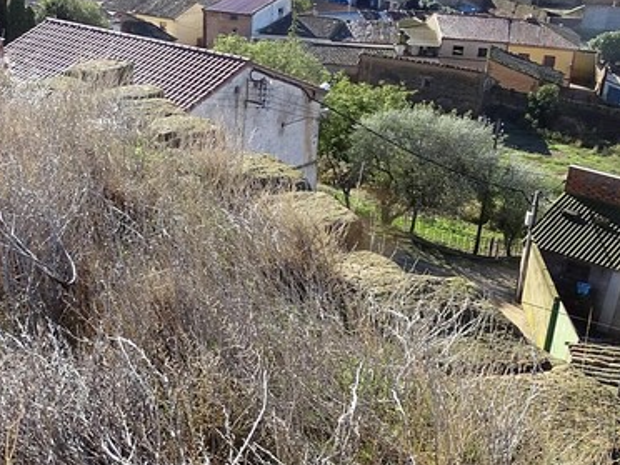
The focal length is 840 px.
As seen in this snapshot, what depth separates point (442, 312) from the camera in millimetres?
3709

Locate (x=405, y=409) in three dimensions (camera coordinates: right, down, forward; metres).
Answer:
(0.31, 0.58, 2.75)

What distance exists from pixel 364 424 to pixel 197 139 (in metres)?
3.48

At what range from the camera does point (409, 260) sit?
13.4 m

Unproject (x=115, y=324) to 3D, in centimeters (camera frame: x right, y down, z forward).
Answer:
(-72, 34, 305)

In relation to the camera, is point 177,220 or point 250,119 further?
point 250,119

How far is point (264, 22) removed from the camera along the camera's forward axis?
127 ft

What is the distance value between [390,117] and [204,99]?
33.0 ft

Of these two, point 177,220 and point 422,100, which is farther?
point 422,100

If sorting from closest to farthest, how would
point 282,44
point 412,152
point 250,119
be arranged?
point 250,119 < point 412,152 < point 282,44

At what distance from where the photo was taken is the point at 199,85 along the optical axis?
10.0 m

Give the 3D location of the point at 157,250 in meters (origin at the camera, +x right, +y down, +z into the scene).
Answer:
(-0.67, 0.08, 3.64)

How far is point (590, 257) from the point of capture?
15252 millimetres

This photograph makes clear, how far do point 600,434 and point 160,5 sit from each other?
3834cm

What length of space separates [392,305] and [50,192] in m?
1.69

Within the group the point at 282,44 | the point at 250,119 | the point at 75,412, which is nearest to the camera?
the point at 75,412

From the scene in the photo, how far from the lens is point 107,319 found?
3.04 meters

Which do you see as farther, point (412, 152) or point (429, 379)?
point (412, 152)

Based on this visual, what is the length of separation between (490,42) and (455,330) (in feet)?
120

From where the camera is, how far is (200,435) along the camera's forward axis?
8.08ft

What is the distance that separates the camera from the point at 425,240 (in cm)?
1854

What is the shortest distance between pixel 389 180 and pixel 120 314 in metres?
16.1

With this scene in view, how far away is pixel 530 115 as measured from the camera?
111ft
